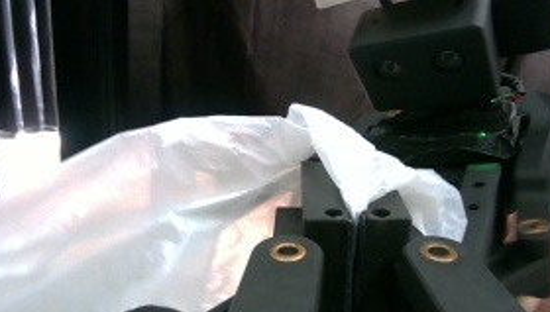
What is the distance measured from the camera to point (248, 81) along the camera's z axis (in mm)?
1293

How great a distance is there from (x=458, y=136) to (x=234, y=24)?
46.28 inches

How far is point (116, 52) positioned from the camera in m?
1.370

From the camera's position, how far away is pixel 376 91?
0.604 ft

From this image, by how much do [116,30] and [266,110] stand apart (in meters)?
0.529

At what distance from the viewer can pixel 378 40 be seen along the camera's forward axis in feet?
0.551

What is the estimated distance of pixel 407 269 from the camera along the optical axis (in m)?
0.071

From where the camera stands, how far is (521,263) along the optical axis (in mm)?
134

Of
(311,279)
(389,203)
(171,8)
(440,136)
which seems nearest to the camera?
(311,279)

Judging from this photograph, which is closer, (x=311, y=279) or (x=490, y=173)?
(x=311, y=279)

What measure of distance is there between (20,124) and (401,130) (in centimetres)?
239.0

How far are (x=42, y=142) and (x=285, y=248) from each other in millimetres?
2412

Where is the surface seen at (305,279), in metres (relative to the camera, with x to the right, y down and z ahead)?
(0.005, 0.019, 0.066)

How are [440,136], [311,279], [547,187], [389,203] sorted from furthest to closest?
1. [440,136]
2. [547,187]
3. [389,203]
4. [311,279]

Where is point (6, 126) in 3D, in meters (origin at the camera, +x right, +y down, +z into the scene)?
(-1.305, -0.142, 2.138)

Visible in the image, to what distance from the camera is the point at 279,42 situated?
122.2 cm

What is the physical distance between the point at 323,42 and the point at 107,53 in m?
0.677

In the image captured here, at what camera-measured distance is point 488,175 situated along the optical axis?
14.4 cm

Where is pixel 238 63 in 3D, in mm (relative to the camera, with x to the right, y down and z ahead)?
(-107, -276, 1291)

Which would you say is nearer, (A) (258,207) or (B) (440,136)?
(A) (258,207)

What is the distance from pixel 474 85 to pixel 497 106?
0.013m

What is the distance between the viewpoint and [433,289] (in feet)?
0.207

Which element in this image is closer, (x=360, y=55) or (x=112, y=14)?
(x=360, y=55)
